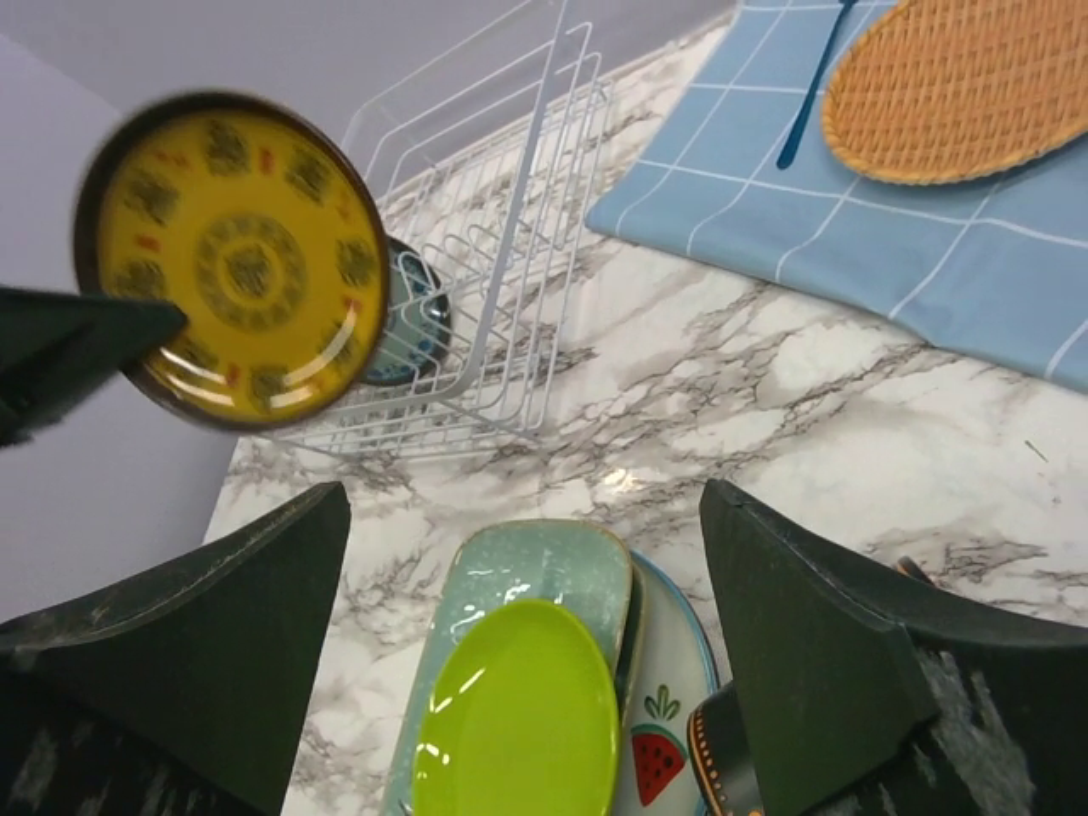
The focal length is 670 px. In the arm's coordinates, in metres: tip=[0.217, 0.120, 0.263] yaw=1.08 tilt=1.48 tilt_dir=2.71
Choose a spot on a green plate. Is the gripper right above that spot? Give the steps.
Green plate: pixel (519, 731)
Going straight down, the gripper lands at: (853, 684)
Offset right in the image ≈ -0.153 m
Offset up in the image ≈ -0.013 m
Image right, in the arm's axes = (cos(yaw), sin(yaw)) = (cos(1.08), sin(1.08)) = (0.471, 0.882)
Image up, in the arm's axes = (-sin(yaw), cos(yaw)) = (-0.882, 0.471)
Move = offset right · image right + offset up · image up = -0.153 · (0.471, 0.882) + (-0.013) · (-0.882, 0.471) = (-0.061, -0.141) m
Target = tip + move = (0.217, 0.120) + (-0.061, -0.141) = (0.156, -0.021) m
Distance to move = √((-0.061)² + (-0.141)²) = 0.154 m
Lined up (within 0.02 m)? 0.154 ≥ 0.02, so no
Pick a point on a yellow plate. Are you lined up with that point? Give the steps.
Yellow plate: pixel (221, 208)
Going straight down, the gripper lands at: (853, 684)
Offset right in the image ≈ -0.154 m
Offset up in the image ≈ 0.183 m
Image right, in the arm's axes = (cos(yaw), sin(yaw)) = (cos(1.08), sin(1.08)) = (0.471, 0.882)
Image up, in the arm's axes = (-sin(yaw), cos(yaw)) = (-0.882, 0.471)
Move = offset right · image right + offset up · image up = -0.154 · (0.471, 0.882) + 0.183 · (-0.882, 0.471) = (-0.234, -0.050) m
Target = tip + move = (0.217, 0.120) + (-0.234, -0.050) = (-0.017, 0.070) m
Distance to move = √((-0.234)² + (-0.050)²) = 0.239 m
Lined up (within 0.02 m)? 0.239 ≥ 0.02, so no
